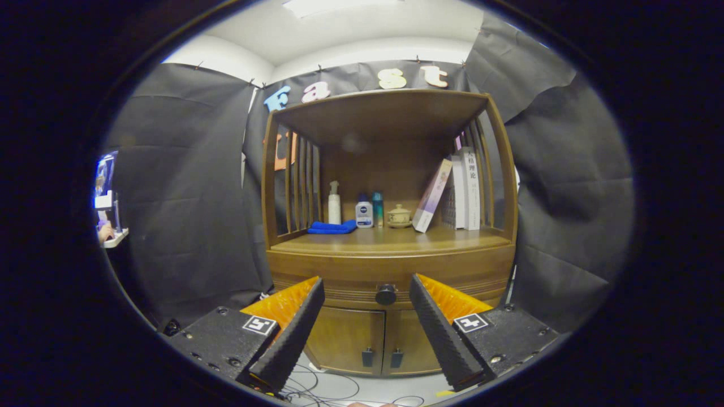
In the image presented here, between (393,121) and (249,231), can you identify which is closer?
(393,121)

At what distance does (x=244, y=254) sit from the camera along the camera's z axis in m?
1.039

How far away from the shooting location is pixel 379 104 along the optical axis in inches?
16.28

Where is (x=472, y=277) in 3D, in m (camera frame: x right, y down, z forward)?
(0.217, 0.156, 0.309)

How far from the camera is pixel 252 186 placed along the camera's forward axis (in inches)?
43.50

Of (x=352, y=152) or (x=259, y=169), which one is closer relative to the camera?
(x=352, y=152)

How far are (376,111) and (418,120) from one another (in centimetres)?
14.4

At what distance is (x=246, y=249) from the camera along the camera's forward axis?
106.4 centimetres

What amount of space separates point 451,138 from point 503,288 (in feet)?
2.021

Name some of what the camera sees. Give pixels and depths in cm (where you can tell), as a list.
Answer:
- lidded cup (399, 216): 62.0 cm
- wooden cabinet (390, 316): 33.8 cm
- pump bottle (334, 203): 70.0 cm
- folded blue cloth (332, 227)

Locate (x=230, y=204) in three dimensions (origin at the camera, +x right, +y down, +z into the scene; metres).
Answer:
(-0.876, -0.045, 0.974)

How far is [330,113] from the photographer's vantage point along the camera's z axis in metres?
0.451

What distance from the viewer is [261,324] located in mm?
60

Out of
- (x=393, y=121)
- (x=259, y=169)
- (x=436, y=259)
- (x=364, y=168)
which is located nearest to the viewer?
(x=436, y=259)

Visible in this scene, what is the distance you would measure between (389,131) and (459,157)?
264 millimetres

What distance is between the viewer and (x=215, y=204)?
86.5 centimetres

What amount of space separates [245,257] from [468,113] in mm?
1471

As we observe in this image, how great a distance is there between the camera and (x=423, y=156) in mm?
666
